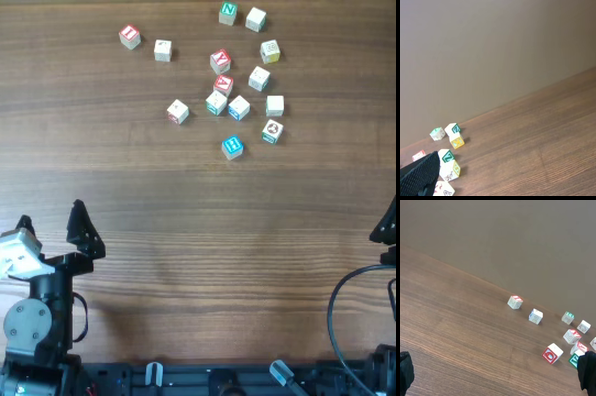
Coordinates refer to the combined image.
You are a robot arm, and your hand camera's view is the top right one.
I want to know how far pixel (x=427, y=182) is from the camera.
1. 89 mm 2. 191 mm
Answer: 1. 89 mm
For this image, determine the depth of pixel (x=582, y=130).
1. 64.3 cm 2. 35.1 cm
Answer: 2. 35.1 cm
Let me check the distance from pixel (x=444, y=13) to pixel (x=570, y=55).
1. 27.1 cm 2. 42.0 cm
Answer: 2. 42.0 cm
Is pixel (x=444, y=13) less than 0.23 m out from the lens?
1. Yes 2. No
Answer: 2. No
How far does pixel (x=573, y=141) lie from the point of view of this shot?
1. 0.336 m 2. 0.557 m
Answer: 1. 0.336 m
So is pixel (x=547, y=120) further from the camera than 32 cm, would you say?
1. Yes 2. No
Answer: 1. Yes
